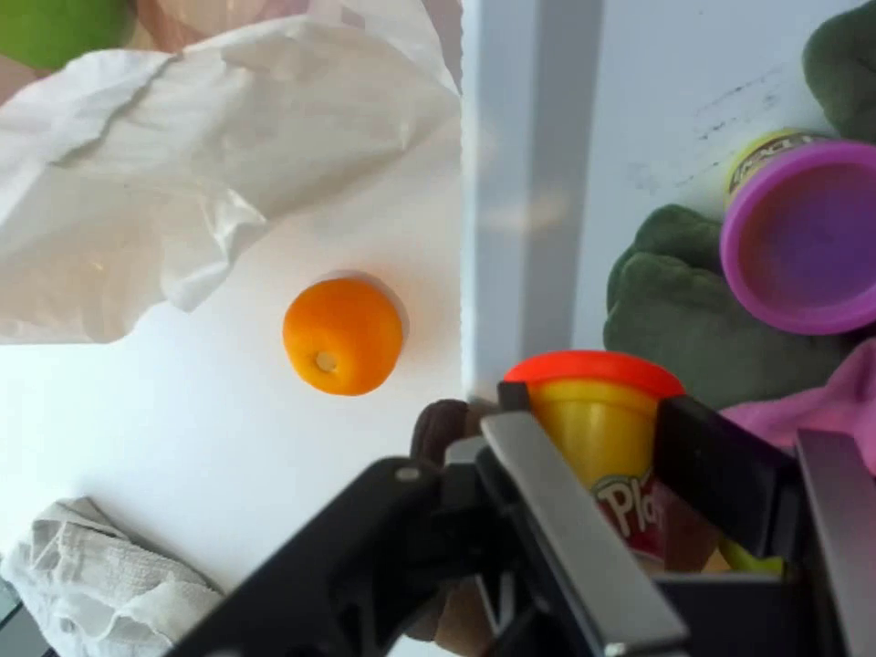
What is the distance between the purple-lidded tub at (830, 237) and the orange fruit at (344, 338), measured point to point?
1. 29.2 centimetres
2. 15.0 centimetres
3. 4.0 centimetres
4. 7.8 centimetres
1
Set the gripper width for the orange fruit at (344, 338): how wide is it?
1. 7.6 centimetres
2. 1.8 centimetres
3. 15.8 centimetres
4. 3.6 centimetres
1
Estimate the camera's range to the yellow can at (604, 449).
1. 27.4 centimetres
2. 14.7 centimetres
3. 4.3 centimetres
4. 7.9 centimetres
2
